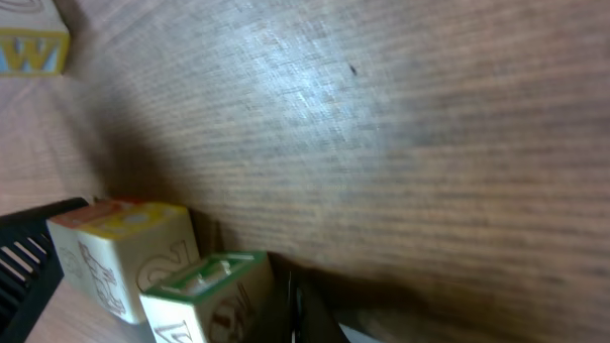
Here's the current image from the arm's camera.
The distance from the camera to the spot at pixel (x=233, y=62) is 3.5 inches.
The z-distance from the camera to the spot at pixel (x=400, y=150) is 2.7 inches.
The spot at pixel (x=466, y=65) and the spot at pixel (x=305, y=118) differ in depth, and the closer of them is the spot at pixel (x=466, y=65).
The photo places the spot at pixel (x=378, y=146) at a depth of 2.8 inches.
